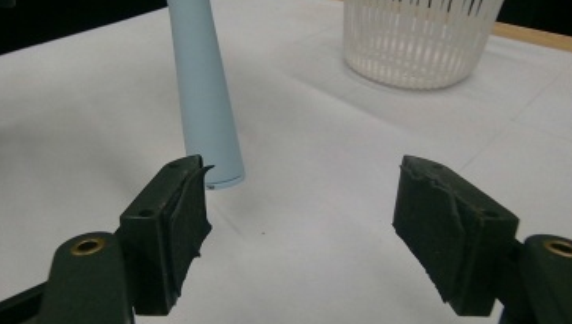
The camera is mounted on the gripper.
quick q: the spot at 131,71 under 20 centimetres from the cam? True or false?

false

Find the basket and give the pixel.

419,30

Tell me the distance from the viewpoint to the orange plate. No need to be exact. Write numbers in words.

not in the image

